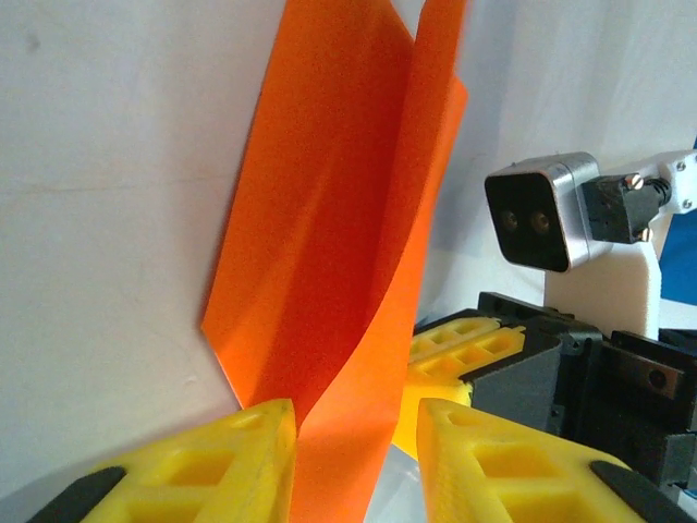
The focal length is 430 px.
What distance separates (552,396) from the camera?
0.15 metres

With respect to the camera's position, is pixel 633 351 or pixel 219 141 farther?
pixel 633 351

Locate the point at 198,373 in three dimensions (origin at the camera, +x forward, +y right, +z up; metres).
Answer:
(0.093, -0.033, -0.024)

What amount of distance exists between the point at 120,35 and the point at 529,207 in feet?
0.49

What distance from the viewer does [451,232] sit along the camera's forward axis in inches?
8.31

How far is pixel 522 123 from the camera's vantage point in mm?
280

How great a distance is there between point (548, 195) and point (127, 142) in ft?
0.46

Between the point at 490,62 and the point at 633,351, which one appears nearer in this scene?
the point at 633,351

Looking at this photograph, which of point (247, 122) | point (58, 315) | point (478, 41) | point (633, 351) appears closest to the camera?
point (58, 315)

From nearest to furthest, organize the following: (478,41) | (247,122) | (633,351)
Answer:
(247,122)
(633,351)
(478,41)

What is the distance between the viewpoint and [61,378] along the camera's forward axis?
68 millimetres

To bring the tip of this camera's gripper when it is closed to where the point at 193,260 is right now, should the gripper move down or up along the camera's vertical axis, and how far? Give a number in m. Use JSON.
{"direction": "up", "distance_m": 0.035}

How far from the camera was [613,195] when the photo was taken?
14.8cm

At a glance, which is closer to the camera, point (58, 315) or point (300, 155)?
point (58, 315)

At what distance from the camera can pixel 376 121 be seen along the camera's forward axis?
125mm

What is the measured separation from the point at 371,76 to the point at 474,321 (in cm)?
10.9

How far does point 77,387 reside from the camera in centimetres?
7.1

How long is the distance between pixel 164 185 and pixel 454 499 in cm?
7.1

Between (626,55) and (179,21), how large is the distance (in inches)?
23.43

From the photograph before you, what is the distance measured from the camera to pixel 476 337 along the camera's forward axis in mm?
165

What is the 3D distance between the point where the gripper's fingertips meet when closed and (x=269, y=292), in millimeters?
36

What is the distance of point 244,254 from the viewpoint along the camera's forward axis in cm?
9.5

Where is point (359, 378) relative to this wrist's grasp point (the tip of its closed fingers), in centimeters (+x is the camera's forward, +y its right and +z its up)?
(2.9, 0.2, 0.1)

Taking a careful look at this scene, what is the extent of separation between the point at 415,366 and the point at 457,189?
93 millimetres

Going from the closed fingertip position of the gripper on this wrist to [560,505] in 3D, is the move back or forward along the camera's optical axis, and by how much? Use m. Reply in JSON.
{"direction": "back", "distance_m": 0.035}

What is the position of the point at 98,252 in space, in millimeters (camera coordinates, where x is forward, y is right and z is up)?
(69, -41, 1)

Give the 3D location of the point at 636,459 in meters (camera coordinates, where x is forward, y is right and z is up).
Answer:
(0.140, 0.095, -0.066)
